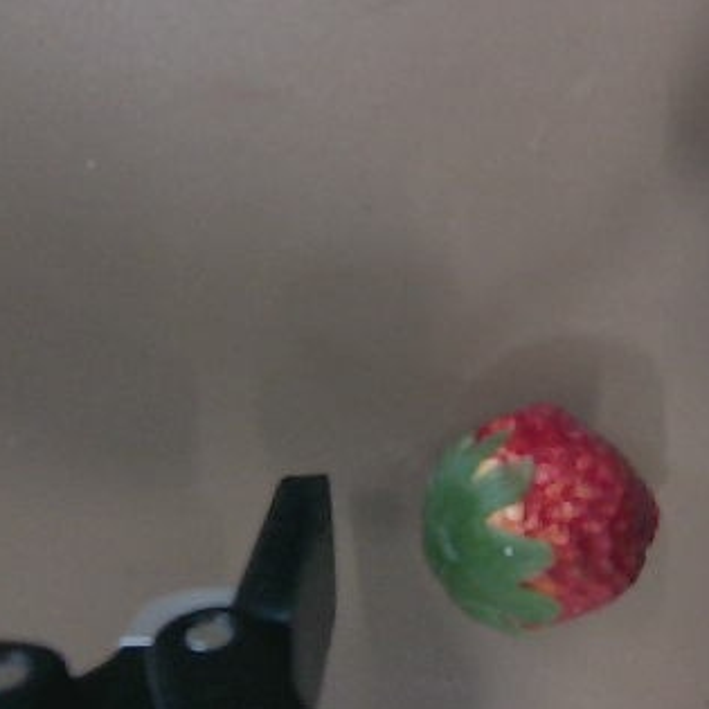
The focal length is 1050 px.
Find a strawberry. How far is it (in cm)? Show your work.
Position in the image: (541, 521)
Opposite edges: (443, 585), (624, 458)
Apparent size = sqrt((624 - 443)^2 + (585 - 458)^2) = 221 px
Real size ≈ 3.1 cm
Distance = focal length * real size / apparent size = 1050 * 3.1 / 221 = 14.7 cm
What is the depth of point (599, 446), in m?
0.15
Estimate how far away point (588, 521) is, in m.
0.14
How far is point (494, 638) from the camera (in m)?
0.18
